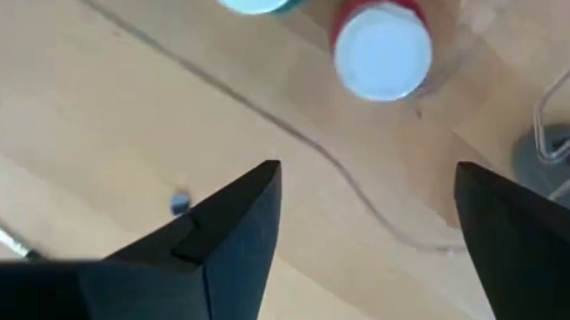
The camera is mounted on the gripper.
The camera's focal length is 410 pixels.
Sideways distance, fingertips to the small red bottle at [383, 51]?
Right by 0.3 cm.

find the forward offset of the small red bottle at [383, 51] from the fingertips along the gripper's pointing direction
1.5 cm.

